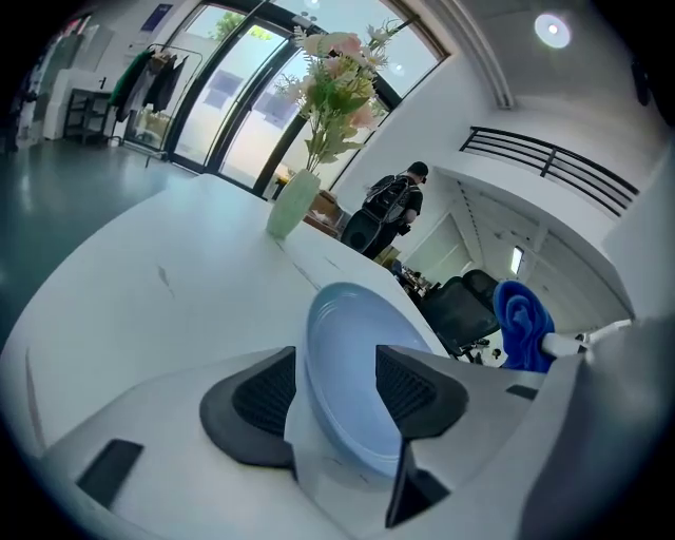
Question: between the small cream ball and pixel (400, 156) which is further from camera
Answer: not found

